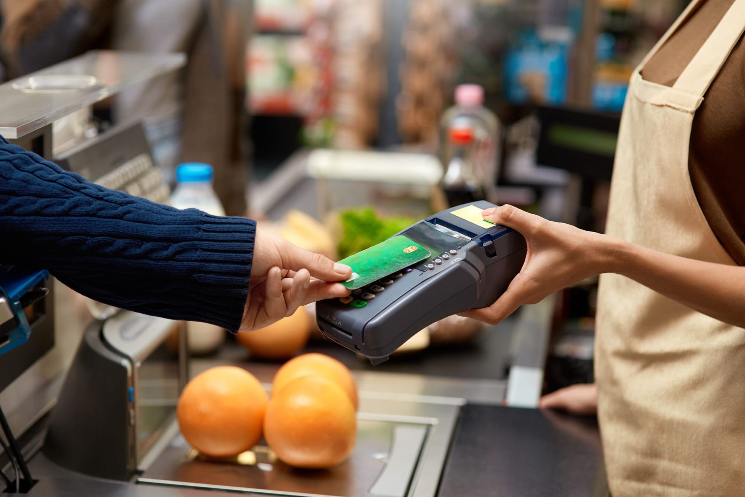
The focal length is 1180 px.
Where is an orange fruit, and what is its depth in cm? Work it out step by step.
Location: (222, 411)
Opposite edges: (196, 449), (249, 372)
Size in pixels = √((249 − 196)² + (449 − 372)²) = 93 px
Actual size ≈ 9.0 cm
Depth = focal length × actual size / size in pixels = 1180 × 9.0 / 93 = 114.2 cm
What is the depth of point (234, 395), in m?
1.149
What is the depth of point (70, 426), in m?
1.149
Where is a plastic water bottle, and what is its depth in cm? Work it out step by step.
Location: (209, 204)
Opposite edges: (194, 162), (205, 353)
Size in pixels = √((205 − 194)² + (353 − 162)²) = 191 px
Actual size ≈ 22.1 cm
Depth = focal length × actual size / size in pixels = 1180 × 22.1 / 191 = 136.5 cm
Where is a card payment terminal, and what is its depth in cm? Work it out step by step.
Location: (428, 282)
Opposite edges: (334, 340), (514, 230)
Size in pixels = √((514 − 334)² + (340 − 230)²) = 211 px
Actual size ≈ 18.0 cm
Depth = focal length × actual size / size in pixels = 1180 × 18.0 / 211 = 100.7 cm
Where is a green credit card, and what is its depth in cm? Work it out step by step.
Location: (383, 261)
Opposite edges: (341, 283), (421, 246)
Size in pixels = √((421 − 341)² + (283 − 246)²) = 88 px
Actual size ≈ 7.6 cm
Depth = focal length × actual size / size in pixels = 1180 × 7.6 / 88 = 101.9 cm
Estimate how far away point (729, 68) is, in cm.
104.0
